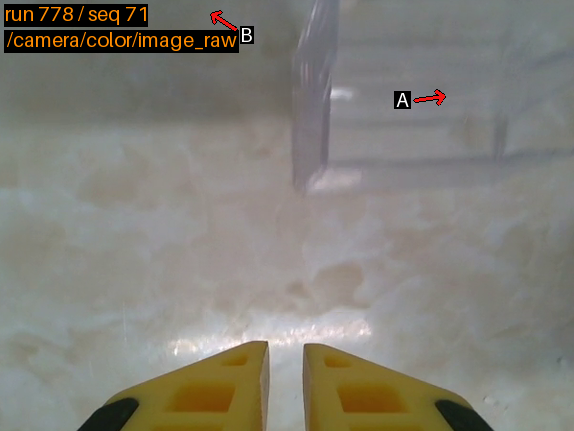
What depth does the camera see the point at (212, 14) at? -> around 15.7 cm
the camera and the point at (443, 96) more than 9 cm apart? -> yes
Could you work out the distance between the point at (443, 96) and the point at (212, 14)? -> around 11.1 cm
